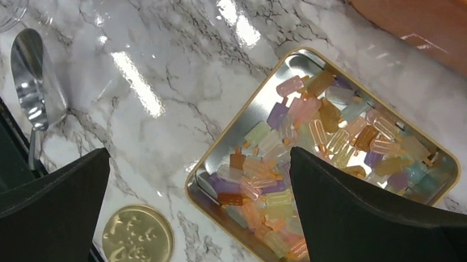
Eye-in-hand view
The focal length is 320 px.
gripper to the gold tin at (137, 234): go left or go right?

left

The shiny metal scoop at (42, 99): nearer than 540 millimeters to the end effector's fingertips? (Y/N)

Y

How much more must the gripper move forward for its fingers to be level with the gold tin at (137, 234)? I need it in millimeters. Leave out the unit.

46

